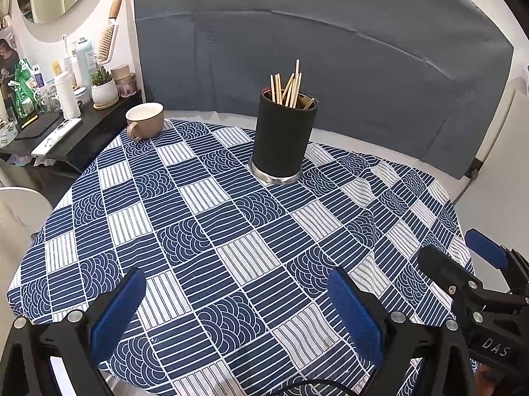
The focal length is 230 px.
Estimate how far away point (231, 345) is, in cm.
25.0
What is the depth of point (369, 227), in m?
0.385
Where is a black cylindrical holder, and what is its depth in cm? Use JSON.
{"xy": [283, 137], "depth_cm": 37.6}
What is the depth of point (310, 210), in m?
0.406
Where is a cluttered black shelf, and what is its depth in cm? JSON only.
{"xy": [87, 131], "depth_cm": 45.5}
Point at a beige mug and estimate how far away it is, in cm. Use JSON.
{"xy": [144, 120], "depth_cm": 47.9}
